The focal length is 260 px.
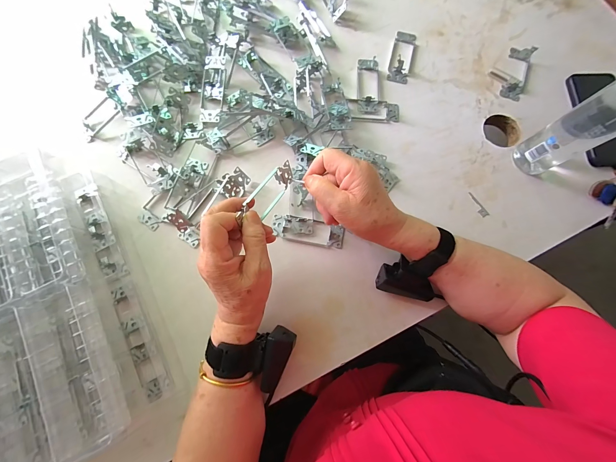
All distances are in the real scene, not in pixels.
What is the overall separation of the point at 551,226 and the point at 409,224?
0.892 ft

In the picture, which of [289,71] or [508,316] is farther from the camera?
[289,71]

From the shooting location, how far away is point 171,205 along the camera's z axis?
38.7 centimetres

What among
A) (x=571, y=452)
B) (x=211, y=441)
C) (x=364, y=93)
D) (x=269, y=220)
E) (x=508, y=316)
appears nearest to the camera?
(x=571, y=452)

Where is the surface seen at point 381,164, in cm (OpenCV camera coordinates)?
(11.3, -10.1, 39.8)

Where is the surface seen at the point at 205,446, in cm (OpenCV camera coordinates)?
(-10.5, 22.1, 26.6)

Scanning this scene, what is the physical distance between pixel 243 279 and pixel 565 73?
62.2 cm

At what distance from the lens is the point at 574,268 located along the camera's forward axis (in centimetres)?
113.3

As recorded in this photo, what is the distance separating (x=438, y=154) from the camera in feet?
1.36

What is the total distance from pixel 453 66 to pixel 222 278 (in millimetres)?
514

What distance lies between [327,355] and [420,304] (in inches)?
5.68

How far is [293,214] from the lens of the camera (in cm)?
39.1

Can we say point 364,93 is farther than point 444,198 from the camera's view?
Yes

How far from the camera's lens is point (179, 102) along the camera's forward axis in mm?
414

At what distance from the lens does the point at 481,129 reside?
1.387 ft

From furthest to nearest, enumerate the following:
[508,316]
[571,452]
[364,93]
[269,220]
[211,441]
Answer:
[364,93] → [269,220] → [508,316] → [211,441] → [571,452]

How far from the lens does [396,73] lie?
44.1 centimetres

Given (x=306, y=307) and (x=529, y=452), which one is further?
(x=306, y=307)

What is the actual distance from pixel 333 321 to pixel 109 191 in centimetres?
38.5

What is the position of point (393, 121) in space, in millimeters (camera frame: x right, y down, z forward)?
(140, -180, 427)

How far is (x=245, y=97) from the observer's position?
0.39 metres

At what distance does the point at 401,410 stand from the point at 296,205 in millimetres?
279

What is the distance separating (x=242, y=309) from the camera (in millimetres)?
277
